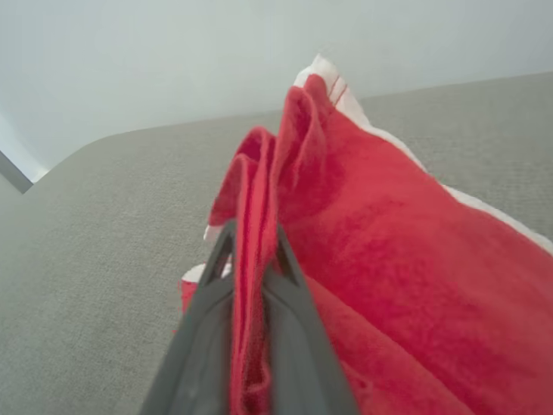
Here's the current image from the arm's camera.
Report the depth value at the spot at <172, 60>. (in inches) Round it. 26 inches.
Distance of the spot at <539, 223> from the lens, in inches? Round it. 8 inches.
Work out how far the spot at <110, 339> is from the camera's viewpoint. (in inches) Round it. 11 inches.
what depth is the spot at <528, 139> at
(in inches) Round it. 11 inches.
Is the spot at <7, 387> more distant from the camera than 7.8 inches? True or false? True.
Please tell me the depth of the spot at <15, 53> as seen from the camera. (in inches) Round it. 32 inches.
